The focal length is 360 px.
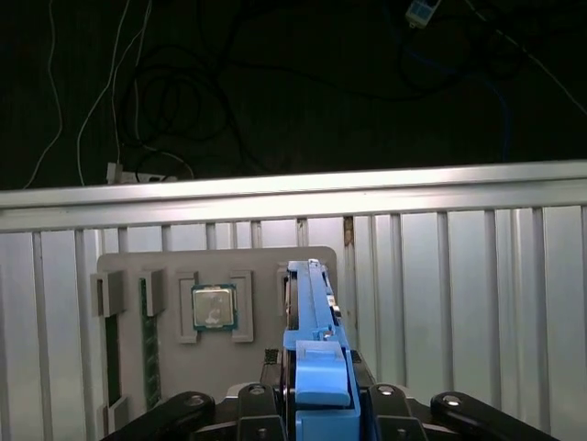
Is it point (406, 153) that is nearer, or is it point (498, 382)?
point (498, 382)

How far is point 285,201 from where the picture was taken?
0.32m

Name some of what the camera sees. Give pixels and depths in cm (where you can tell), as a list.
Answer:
- disk (310, 303)
- square processor chip (212, 307): 29.9 cm
- grey holder tray (123, 267): 31.2 cm
- slatted aluminium bench (459, 303): 30.9 cm

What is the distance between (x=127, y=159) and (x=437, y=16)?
3.540ft

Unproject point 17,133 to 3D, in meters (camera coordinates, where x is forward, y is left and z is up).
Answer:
(1.199, 0.922, 0.306)

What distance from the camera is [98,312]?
291 mm

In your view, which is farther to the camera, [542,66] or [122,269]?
[542,66]

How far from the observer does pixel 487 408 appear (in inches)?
4.04

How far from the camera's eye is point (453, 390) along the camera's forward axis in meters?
0.31

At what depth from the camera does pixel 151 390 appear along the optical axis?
0.30 m

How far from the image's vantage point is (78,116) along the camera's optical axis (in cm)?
118.4

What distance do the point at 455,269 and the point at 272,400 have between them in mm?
251

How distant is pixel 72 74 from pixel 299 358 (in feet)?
4.59

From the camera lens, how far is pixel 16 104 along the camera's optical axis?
120.0 cm

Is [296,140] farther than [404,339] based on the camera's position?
Yes

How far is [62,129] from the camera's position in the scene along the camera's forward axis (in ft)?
3.90

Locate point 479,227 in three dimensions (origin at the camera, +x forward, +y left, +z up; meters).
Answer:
(0.308, -0.158, -0.002)

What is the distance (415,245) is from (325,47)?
1.00 m
